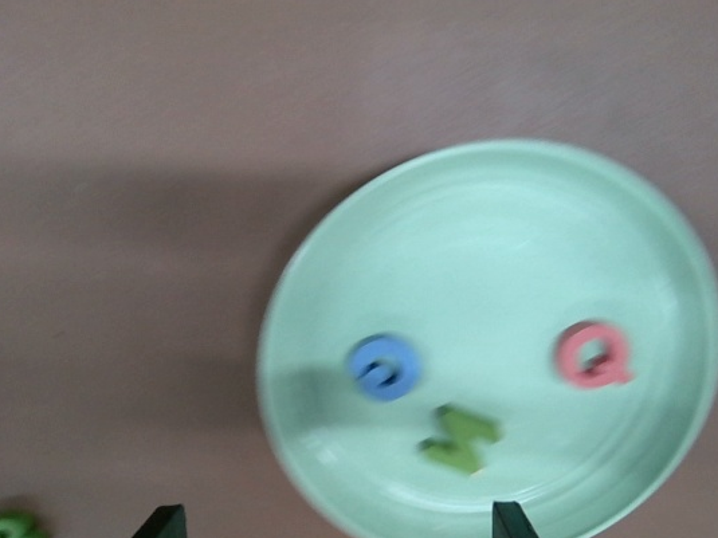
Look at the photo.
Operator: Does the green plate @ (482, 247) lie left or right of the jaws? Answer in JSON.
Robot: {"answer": "right"}
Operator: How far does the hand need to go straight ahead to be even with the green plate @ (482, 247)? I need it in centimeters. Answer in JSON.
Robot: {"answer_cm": 7.6}
